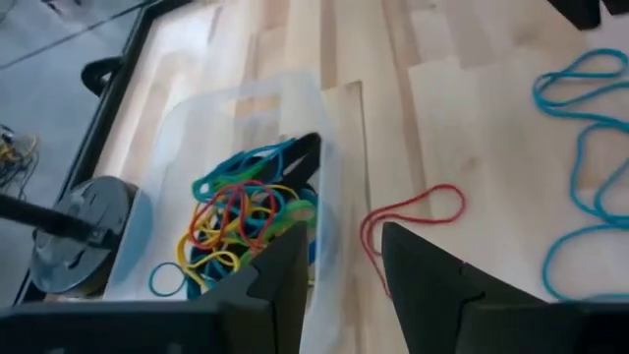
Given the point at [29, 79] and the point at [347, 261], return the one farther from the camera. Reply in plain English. Ranking the point at [29, 79] and the point at [347, 261] by depth, the farther comes out as the point at [29, 79].
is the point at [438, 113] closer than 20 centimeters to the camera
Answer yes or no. no
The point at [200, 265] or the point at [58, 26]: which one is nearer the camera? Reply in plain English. Weighing the point at [200, 265] against the point at [58, 26] for camera distance, the nearer is the point at [200, 265].
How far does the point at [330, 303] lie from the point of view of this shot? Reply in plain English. The point at [330, 303] has a depth from the camera of 22.6 centimeters.
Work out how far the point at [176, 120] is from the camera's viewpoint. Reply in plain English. Judging by eye, the point at [176, 120] is 39.5 centimeters from the camera.
